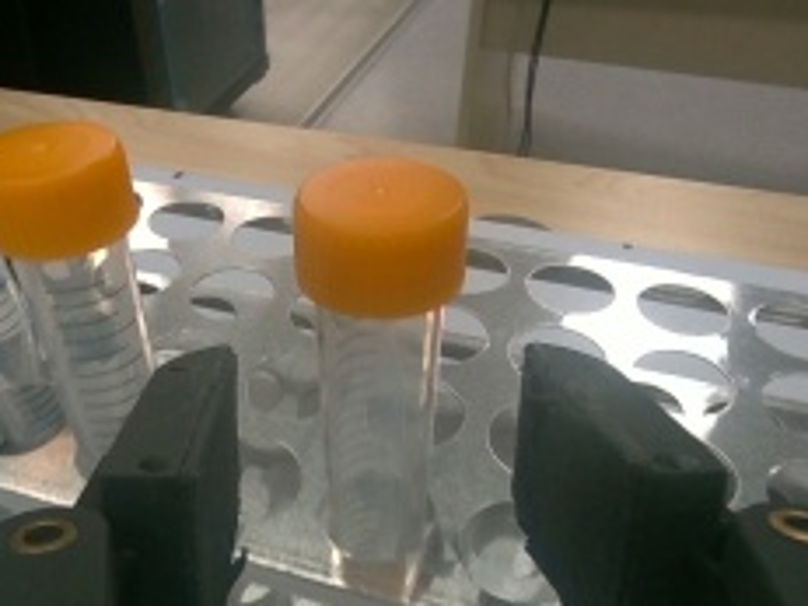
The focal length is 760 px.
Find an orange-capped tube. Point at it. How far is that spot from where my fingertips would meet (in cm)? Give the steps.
Where the fingertips would meet: at (384, 461), depth ~ 11.2 cm
Orange-capped tube: at (379, 208), depth ~ 8.7 cm
Forward = object depth - fingertip depth = 8.7 - 11.2 = -2.5 cm
Right of the fingertips ~ -0.3 cm
Down from the fingertips ~ -3.0 cm
Total distance = sqrt(forward**2 + right**2 + down**2) = sqrt((-2.5)**2 + (-0.3)**2 + (-3.0)**2) = 3.9 cm
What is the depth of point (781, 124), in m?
1.90
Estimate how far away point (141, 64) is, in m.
1.42
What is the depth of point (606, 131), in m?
1.89
